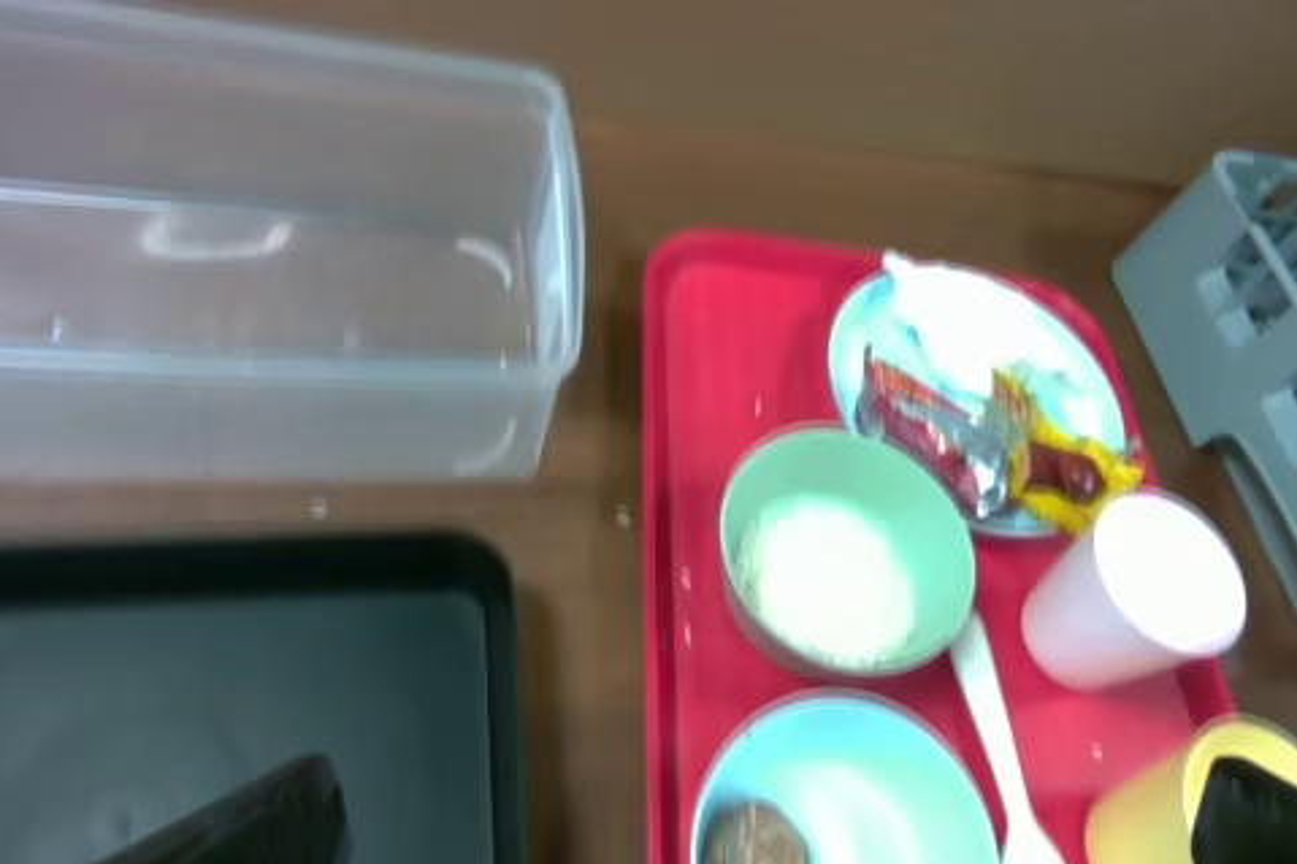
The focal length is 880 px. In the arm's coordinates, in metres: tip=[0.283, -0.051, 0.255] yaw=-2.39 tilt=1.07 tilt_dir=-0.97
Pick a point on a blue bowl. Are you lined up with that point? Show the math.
Blue bowl: at (900, 811)
Where the gripper would land if it went straight down: below the picture
Error right in the picture: about 0.127 m
Error up in the picture: about 0.070 m
Picture right, in the arm's axes = (cos(yaw), sin(yaw)) = (cos(-2.39), sin(-2.39)) = (-0.731, -0.683)
Picture up, in the arm's axes = (-sin(yaw), cos(yaw)) = (0.683, -0.731)
Move = error right * picture right + error up * picture up = 0.127 * (-0.731, -0.683) + 0.070 * (0.683, -0.731) = (-0.045, -0.138) m
Goal = tip + move = (0.283, -0.051) + (-0.045, -0.138) = (0.238, -0.189) m
Length of the move = sqrt((-0.045)^2 + (-0.138)^2) = 0.145 m
Lined up (within 0.02 m)? 0.145 >= 0.02, so no
